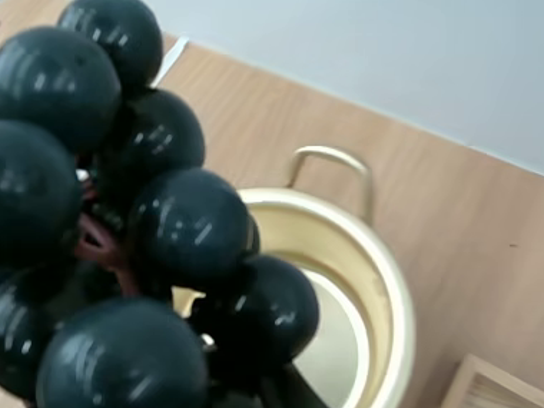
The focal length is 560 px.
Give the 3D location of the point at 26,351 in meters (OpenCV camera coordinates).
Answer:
(-0.038, 0.023, 0.085)

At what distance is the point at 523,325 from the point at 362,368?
13.1 cm

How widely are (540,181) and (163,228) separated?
0.364 meters

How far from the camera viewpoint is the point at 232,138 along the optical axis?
44.9cm

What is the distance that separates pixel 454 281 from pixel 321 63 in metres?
0.191

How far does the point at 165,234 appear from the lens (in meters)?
0.094

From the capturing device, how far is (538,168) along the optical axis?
1.293 feet

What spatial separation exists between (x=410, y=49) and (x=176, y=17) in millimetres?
220

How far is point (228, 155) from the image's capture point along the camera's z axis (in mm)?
441

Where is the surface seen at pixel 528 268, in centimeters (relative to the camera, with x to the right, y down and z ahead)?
(16.8, 4.2, 36.4)

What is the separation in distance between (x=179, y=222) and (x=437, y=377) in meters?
0.289

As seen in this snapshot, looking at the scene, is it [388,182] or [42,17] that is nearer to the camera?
[388,182]

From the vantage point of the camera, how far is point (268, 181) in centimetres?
42.4

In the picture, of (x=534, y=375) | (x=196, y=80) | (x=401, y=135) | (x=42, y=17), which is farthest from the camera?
(x=42, y=17)

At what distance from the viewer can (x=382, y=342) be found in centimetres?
28.1

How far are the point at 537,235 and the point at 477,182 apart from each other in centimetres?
5.5

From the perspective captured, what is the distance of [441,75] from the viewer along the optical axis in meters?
0.373

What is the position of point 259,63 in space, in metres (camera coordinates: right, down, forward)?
(-0.011, -0.119, 0.477)

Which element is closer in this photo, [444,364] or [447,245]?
[444,364]

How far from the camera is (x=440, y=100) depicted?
0.394m

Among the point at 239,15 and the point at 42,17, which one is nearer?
the point at 239,15

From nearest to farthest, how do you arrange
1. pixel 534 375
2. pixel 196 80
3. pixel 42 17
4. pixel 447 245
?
pixel 534 375, pixel 447 245, pixel 196 80, pixel 42 17

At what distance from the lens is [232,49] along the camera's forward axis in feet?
1.580
